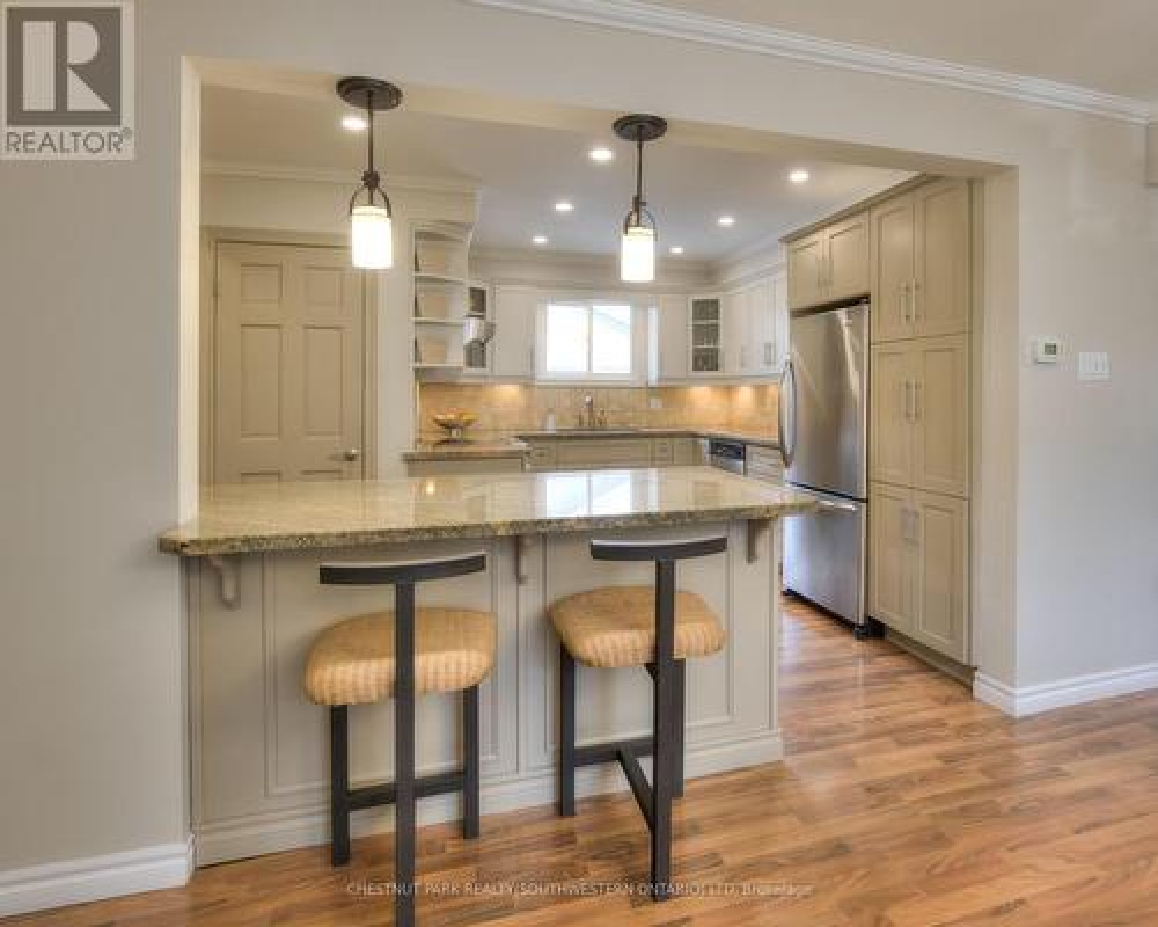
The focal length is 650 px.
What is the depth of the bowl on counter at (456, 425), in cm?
477.9
